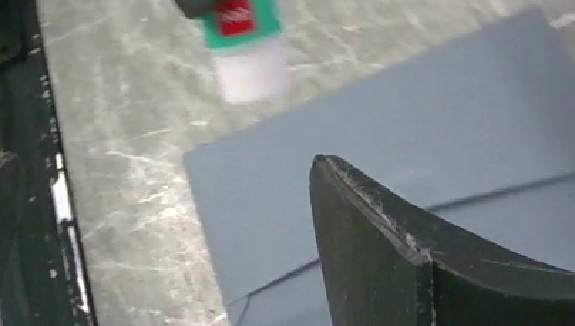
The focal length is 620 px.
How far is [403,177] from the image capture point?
349mm

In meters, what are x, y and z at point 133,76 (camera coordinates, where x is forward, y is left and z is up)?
(0.411, 0.106, 0.059)

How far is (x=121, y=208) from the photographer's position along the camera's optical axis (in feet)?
1.271

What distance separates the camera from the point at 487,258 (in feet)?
0.293

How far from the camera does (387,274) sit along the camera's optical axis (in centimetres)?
10.0

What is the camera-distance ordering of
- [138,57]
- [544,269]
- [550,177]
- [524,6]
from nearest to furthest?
[544,269]
[550,177]
[524,6]
[138,57]

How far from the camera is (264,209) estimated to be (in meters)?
0.362

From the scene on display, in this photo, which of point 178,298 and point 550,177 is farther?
point 178,298

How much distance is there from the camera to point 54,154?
0.410 meters

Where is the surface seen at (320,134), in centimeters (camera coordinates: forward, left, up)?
(36.7, -1.8, 1.7)

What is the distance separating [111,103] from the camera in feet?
1.345

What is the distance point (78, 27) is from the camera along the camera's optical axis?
17.12 inches

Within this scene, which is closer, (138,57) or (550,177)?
(550,177)

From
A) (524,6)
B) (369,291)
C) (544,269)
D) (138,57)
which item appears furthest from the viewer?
(138,57)

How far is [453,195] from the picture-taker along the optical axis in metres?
0.340

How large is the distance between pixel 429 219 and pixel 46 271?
1.107 feet

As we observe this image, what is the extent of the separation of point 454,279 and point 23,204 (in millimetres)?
382

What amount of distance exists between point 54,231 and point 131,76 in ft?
0.378

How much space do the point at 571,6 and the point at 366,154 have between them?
136 millimetres

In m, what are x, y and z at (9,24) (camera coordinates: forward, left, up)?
(0.442, 0.214, 0.105)

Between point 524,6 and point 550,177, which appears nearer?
point 550,177

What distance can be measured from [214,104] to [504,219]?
176 mm

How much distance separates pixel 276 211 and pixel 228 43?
22.6cm
